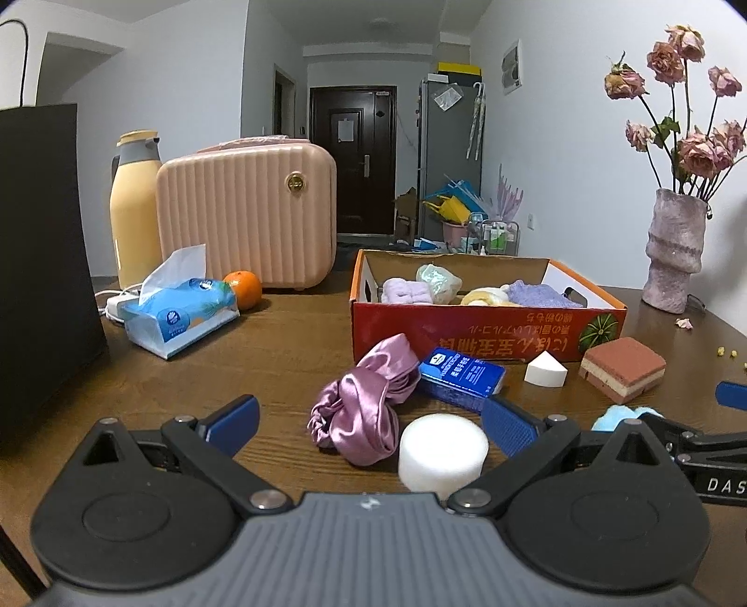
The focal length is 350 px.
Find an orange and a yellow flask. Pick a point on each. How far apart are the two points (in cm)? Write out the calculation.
Orange: at (244, 288), depth ≈ 47.5 cm
Yellow flask: at (133, 210), depth ≈ 50.8 cm
Gap in the image plane ≈ 29.3 cm
Depth gap = 50.8 − 47.5 = 3.3 cm
Distance = √(gap in the image plane² + depth gap²) = √(29.3² + 3.3²) = 29.5 cm
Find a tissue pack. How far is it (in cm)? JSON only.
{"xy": [180, 315], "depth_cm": 36.1}
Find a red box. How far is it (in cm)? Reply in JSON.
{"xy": [467, 327], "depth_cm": 34.3}
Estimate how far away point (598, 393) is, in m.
0.304
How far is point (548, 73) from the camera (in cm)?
132.3
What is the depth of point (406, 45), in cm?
353.1
